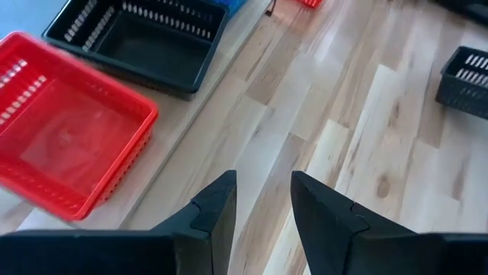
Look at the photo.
Suppose the picture is shown in a mirror. Does the red basket seen at (77, 121) then appear on the left? Answer: no
Looking at a transparency of this image from its reverse side, is the red basket seen at (77, 121) to the right or left? Answer: right
